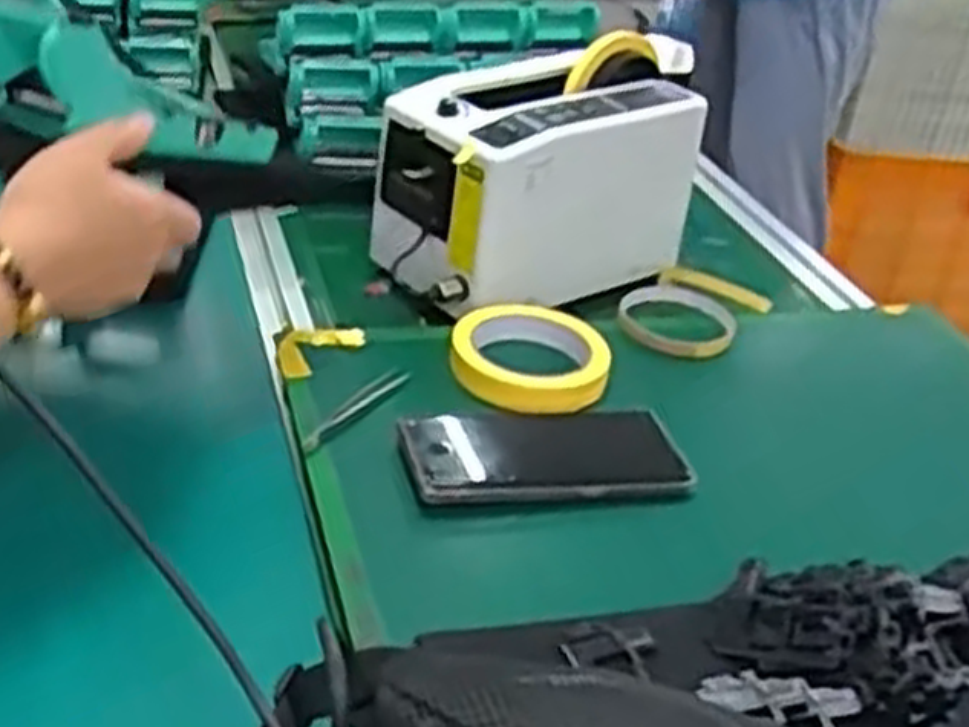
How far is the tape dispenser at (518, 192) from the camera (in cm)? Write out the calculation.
Opposite edges: (376, 171), (696, 171)
True size ≈ 24.8 cm
Size in pixels = 696 − 376 = 320 px
Focal length ≈ 1200 px
Depth = focal length × true size ÷ size in pixels = 1200 × 24.8 ÷ 320 = 93.0 cm
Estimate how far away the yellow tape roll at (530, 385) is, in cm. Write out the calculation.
Opposite edges: (449, 359), (612, 359)
True size ≈ 10.7 cm
Size in pixels = 612 − 449 = 163 px
Depth = focal length × true size ÷ size in pixels = 1200 × 10.7 ÷ 163 = 78.8 cm
